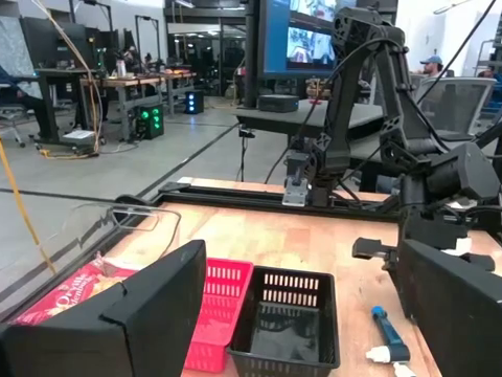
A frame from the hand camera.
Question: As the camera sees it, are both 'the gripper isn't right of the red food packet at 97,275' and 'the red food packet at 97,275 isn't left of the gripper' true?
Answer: no

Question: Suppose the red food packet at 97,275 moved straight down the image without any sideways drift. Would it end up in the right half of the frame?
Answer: no

